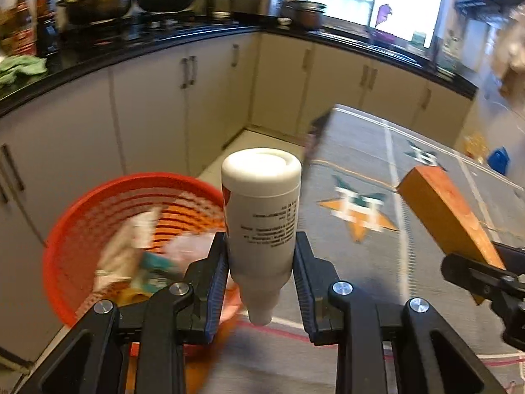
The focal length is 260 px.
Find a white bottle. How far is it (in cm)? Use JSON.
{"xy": [261, 178], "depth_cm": 8.4}
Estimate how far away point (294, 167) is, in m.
0.090
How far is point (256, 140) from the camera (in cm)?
179.2
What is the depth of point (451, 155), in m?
0.486
